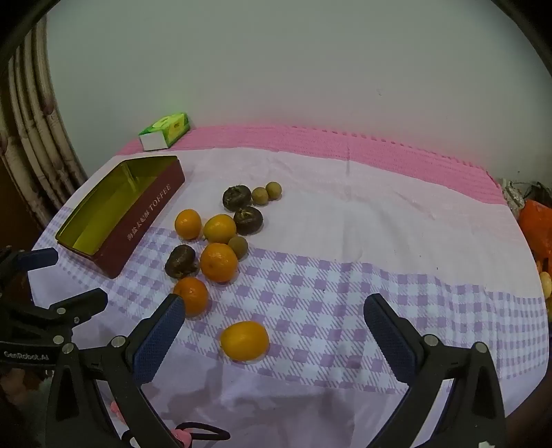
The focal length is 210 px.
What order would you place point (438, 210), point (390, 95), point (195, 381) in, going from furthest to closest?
point (390, 95) > point (438, 210) > point (195, 381)

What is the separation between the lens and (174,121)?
1.577 ft

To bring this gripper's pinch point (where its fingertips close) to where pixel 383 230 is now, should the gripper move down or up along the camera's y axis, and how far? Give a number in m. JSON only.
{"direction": "up", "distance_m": 0.042}

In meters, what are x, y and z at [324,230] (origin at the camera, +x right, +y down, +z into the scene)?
(0.064, -0.005, 0.269)

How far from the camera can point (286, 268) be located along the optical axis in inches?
9.24

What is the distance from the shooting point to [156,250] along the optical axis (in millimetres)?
258

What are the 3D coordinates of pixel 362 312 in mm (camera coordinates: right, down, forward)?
(85, 76, 184)

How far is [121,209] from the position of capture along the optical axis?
32.2 centimetres

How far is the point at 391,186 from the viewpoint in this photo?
32.9 cm

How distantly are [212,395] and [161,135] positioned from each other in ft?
1.854

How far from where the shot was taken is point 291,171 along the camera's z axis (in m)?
0.363

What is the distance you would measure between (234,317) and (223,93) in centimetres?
54.3

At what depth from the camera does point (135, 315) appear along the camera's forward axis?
194 mm

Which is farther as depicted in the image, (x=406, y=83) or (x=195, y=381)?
(x=406, y=83)

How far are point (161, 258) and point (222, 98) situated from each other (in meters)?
0.463

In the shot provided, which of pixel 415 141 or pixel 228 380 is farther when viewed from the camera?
pixel 415 141

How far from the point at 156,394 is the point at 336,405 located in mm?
170

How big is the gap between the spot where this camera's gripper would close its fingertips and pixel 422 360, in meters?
0.093

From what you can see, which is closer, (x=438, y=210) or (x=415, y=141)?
(x=438, y=210)

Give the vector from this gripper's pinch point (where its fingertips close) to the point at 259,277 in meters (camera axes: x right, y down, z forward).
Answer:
(-0.018, 0.011, 0.098)

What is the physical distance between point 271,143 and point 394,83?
13.32 inches

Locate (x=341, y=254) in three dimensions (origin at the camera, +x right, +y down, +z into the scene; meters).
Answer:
(0.080, 0.024, 0.244)

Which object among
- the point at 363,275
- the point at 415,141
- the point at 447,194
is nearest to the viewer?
the point at 363,275

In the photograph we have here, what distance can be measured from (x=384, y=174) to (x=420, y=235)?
0.152 meters

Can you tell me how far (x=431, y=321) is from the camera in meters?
0.170

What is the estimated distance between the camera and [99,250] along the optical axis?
196 millimetres

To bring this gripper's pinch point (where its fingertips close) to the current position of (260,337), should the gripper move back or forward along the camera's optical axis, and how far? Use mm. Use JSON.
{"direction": "forward", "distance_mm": 30}
